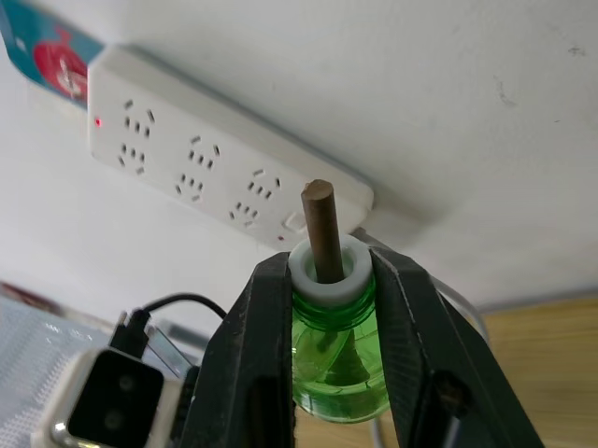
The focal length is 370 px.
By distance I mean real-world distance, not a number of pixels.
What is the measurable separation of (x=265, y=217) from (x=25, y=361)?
39.08 inches

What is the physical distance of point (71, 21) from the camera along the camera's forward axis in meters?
0.205

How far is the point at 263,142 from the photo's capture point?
0.704ft

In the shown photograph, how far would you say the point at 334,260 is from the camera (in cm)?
8.7

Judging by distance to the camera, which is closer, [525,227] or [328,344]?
[328,344]

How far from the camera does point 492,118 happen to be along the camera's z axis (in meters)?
0.179

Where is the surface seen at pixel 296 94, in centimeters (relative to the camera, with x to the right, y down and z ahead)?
(-0.1, -7.2, 20.6)

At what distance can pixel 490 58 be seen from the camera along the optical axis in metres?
0.156

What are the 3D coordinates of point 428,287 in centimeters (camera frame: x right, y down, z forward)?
(2.7, 1.3, 7.5)

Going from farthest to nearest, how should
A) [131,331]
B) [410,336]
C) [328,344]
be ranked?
[131,331], [328,344], [410,336]

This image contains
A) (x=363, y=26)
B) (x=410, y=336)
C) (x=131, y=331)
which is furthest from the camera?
(x=131, y=331)

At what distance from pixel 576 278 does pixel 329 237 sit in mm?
270

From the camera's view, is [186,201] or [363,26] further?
[186,201]

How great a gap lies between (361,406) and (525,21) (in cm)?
15.3

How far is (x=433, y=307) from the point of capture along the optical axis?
0.070 meters

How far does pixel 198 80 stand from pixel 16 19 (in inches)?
4.45

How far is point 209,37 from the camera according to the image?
0.193 m

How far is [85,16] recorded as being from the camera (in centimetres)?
20.2

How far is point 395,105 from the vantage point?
0.630 feet

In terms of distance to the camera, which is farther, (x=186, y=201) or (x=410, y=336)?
(x=186, y=201)

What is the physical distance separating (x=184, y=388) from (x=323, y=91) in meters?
0.178

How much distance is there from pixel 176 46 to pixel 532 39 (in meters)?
0.175

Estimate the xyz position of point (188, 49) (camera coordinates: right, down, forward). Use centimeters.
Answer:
(-6.2, -9.7, 20.3)
